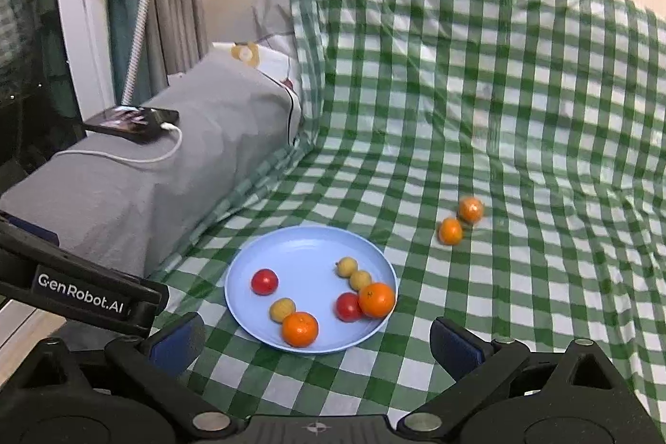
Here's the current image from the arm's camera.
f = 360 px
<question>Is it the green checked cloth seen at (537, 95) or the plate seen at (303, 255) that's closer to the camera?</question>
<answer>The nearer one is the plate.</answer>
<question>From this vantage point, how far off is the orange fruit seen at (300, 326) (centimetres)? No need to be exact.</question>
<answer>That's 35 centimetres.</answer>
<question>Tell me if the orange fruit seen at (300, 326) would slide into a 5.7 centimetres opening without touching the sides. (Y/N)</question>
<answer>Y.</answer>
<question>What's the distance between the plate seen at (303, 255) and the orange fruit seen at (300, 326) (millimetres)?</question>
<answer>Estimated: 131 millimetres.</answer>
